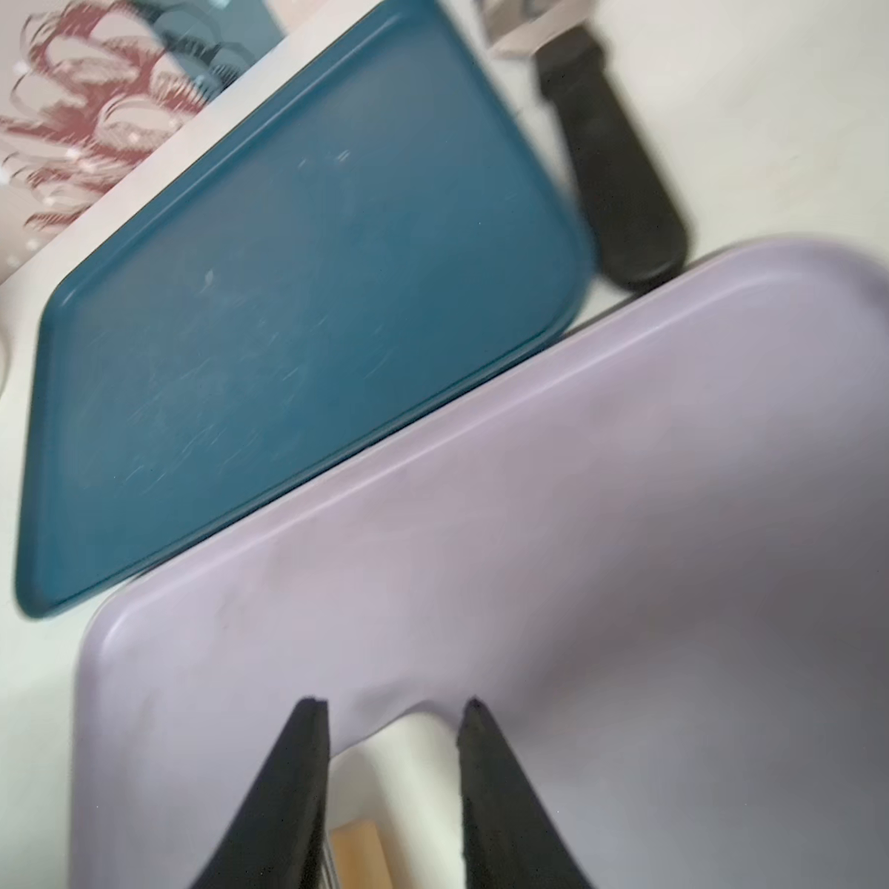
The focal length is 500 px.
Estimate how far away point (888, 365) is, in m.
0.152
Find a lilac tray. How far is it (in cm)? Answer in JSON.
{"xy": [730, 541], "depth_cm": 15.7}
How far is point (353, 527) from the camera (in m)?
0.224
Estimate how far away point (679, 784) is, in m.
0.146
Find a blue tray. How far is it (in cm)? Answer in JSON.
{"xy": [364, 254], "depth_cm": 27.0}
